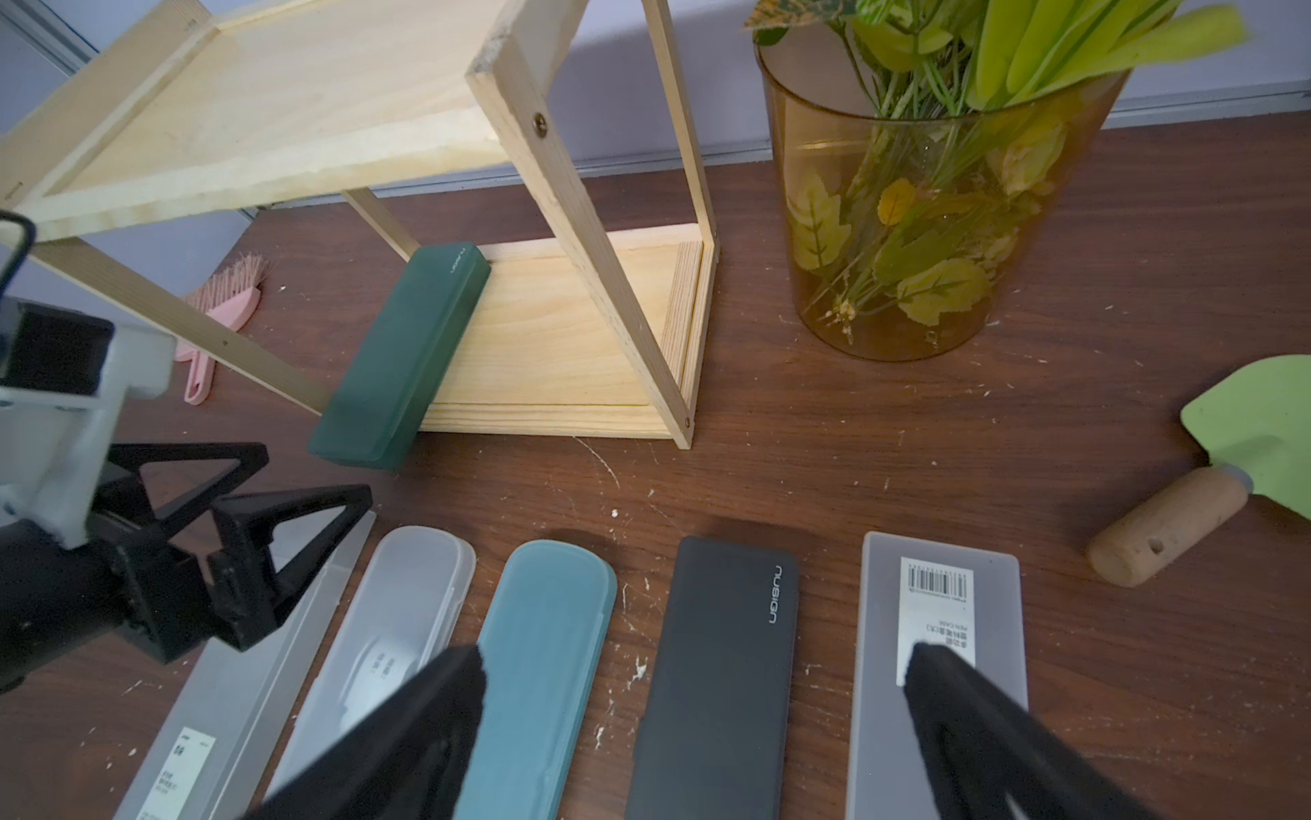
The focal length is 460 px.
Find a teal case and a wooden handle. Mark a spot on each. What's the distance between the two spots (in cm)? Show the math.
Teal case: at (366, 431), depth ≈ 35.7 cm
Wooden handle: at (1195, 505), depth ≈ 21.5 cm
Offset in the image plane ≈ 48.5 cm
Depth offset = 35.7 − 21.5 = 14.2 cm
Distance = √(offset in the image plane² + depth offset²) = √(48.5² + 14.2²) = 50.5 cm
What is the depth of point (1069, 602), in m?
0.230
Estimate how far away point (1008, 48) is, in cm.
17.4
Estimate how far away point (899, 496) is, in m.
0.274
